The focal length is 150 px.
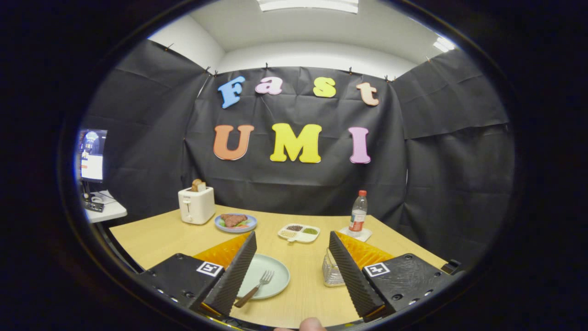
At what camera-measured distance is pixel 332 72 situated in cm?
107.4

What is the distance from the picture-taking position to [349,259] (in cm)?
8.4

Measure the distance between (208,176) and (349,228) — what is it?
1.001 m

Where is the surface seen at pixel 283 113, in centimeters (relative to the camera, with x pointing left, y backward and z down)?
(10.9, -101.7, -47.3)

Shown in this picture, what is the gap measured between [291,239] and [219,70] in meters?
1.921

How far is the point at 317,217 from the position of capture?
0.780 metres

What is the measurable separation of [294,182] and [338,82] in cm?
105.8

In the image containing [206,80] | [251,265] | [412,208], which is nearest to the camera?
[251,265]

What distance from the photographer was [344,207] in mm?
965

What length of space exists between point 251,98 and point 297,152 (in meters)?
0.642

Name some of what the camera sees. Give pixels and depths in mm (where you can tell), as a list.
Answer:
- pale green plate [271,271]: 288 mm
- fork [255,288]
- divided white dish [298,232]: 559 mm
- white toaster [196,206]: 496 mm
- monitor [92,155]
- wire cutlery holder [331,271]

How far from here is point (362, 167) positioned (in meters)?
0.986

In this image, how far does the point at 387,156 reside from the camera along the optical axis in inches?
38.31

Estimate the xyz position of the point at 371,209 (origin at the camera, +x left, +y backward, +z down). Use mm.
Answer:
(-544, -958, 342)

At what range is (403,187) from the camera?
93.8cm

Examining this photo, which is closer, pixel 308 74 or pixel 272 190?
pixel 272 190

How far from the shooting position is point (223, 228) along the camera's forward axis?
0.494 meters
